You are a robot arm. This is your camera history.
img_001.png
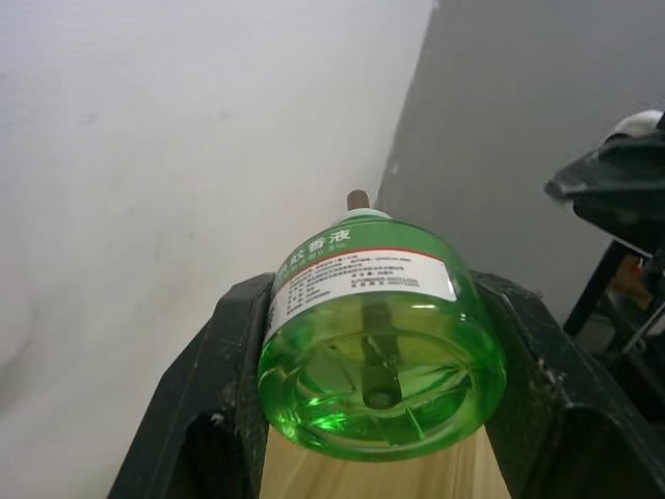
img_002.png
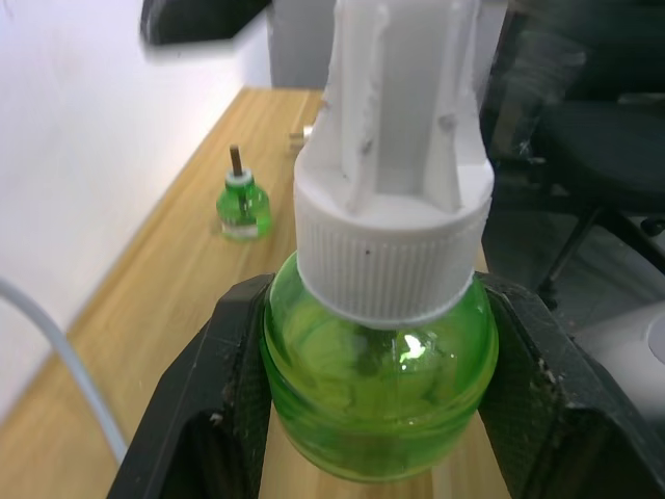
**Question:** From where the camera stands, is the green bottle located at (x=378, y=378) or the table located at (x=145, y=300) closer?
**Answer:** green bottle

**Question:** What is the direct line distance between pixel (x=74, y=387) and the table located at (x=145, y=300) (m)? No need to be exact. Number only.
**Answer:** 0.07

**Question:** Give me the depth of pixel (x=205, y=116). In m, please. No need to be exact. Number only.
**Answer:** 0.45

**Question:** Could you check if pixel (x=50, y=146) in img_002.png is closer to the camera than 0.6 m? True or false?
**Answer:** True.

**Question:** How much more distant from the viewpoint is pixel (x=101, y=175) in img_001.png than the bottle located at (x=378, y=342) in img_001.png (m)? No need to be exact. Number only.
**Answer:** 0.12

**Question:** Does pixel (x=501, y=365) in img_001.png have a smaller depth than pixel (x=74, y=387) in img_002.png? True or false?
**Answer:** True.

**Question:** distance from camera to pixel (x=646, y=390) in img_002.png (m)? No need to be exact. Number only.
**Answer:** 0.27

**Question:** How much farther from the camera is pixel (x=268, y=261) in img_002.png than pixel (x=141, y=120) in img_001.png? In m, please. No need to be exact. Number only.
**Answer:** 0.12

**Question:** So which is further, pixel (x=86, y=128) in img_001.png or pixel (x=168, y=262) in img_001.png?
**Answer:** pixel (x=168, y=262) in img_001.png

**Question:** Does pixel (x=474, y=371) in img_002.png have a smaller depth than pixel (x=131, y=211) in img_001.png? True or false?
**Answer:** True.

